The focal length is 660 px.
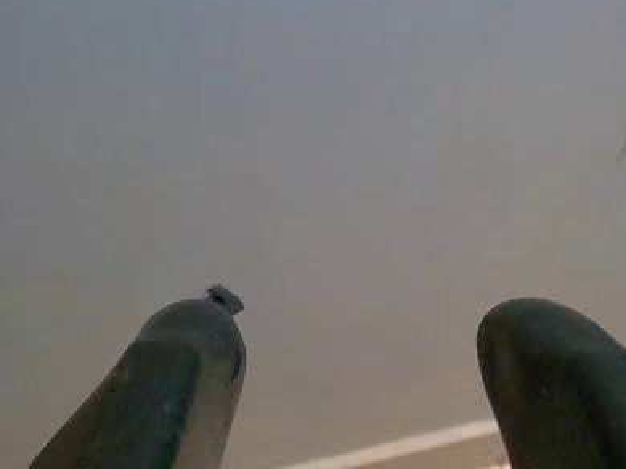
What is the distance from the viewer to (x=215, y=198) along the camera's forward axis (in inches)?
22.00

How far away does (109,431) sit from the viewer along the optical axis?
6.3cm

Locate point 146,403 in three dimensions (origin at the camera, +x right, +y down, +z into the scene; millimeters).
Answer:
(-17, 17, 66)

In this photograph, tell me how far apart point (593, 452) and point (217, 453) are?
0.144 feet

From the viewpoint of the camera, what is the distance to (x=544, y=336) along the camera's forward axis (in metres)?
0.09

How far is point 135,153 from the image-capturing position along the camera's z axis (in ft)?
1.68

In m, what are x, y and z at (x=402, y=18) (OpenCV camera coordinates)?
(0.070, -0.168, 0.518)

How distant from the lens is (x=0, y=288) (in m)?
0.54

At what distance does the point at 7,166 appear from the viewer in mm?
485

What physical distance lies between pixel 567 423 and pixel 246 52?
17.91 inches

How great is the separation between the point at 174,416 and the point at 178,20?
43.7 cm

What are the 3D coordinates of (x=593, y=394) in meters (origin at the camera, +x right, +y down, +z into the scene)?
(0.030, 0.017, 0.070)

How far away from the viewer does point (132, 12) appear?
17.63 inches

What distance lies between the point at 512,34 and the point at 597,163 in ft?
0.68

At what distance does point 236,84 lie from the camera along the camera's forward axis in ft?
1.66

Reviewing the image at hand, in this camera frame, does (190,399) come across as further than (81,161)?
No

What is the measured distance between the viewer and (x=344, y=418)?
0.82 metres

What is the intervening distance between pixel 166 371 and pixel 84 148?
1.506 ft

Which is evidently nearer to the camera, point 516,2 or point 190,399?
point 190,399

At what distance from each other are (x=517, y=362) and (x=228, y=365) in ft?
0.13
